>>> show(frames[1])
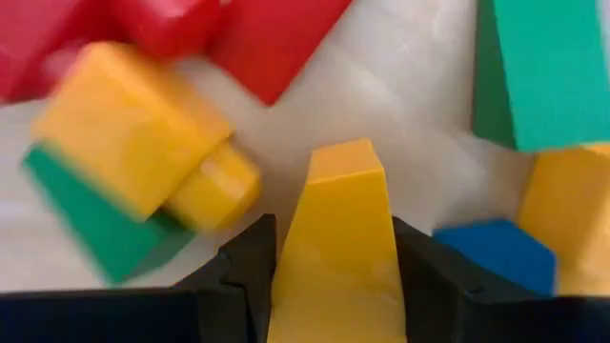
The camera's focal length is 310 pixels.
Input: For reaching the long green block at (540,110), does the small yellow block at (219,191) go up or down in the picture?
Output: Up
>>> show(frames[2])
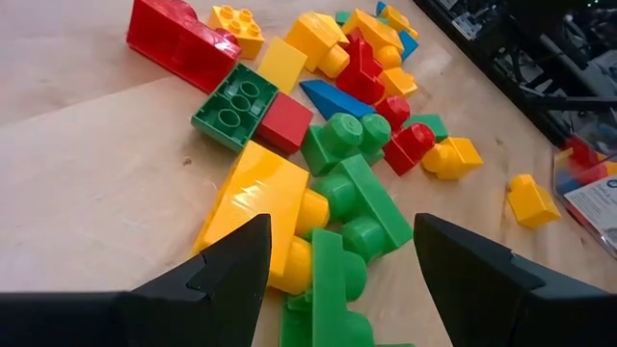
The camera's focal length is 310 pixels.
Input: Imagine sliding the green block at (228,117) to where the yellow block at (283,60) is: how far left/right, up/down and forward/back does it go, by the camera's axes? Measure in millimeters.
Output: Right 28 millimetres, up 54 millimetres, forward 55 millimetres
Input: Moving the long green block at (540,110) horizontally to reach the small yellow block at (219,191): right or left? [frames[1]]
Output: Left
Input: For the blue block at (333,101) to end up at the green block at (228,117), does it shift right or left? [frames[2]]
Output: Left
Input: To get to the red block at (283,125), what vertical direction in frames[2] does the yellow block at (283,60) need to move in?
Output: Down
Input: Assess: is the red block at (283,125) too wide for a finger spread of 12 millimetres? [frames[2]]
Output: Yes
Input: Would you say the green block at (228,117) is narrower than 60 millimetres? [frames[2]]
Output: Yes
